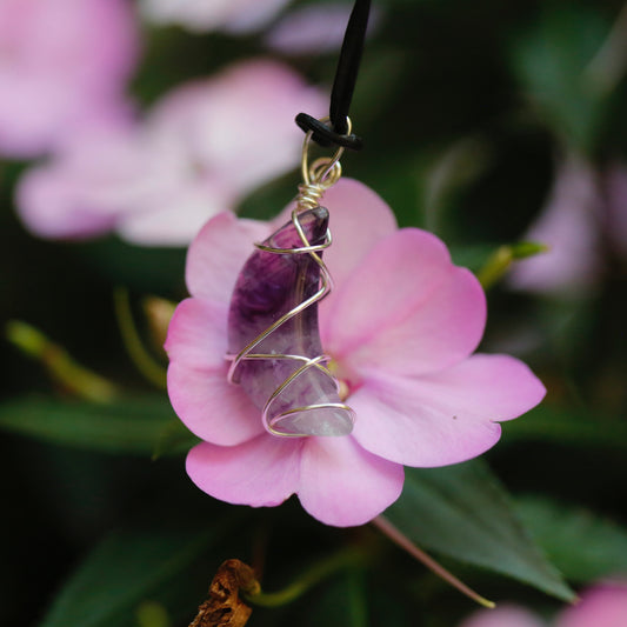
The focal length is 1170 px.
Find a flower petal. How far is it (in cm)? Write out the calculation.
Location: (442, 411)
Edge pixels: (353, 434), (541, 385)
Size in the image = sqrt((541 - 353)**2 + (434 - 385)**2) = 194 px
Physical size ~ 2.8 cm
Distance = focal length * physical size / size in the image = 1170 * 2.8 / 194 = 16.9 cm
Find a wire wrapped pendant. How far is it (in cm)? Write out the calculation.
Location: (288, 320)
Edge pixels: (284, 435), (309, 134)
Size in the image = sqrt((309 - 284)**2 + (435 - 134)**2) = 302 px
Physical size ~ 4.2 cm
Distance = focal length * physical size / size in the image = 1170 * 4.2 / 302 = 16.3 cm
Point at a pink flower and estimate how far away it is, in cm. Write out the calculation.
Location: (371, 353)
Edge pixels: (169, 395), (522, 364)
Size in the image = sqrt((522 - 169)**2 + (395 - 364)**2) = 354 px
Physical size ~ 5.2 cm
Distance = focal length * physical size / size in the image = 1170 * 5.2 / 354 = 17.2 cm
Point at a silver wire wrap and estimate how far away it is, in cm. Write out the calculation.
Location: (304, 202)
Edge pixels: (280, 435), (322, 120)
Size in the image = sqrt((322 - 280)**2 + (435 - 120)**2) = 318 px
Physical size ~ 4.7 cm
Distance = focal length * physical size / size in the image = 1170 * 4.7 / 318 = 17.3 cm
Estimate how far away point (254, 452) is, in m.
0.166
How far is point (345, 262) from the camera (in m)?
0.185
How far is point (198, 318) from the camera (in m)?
0.174
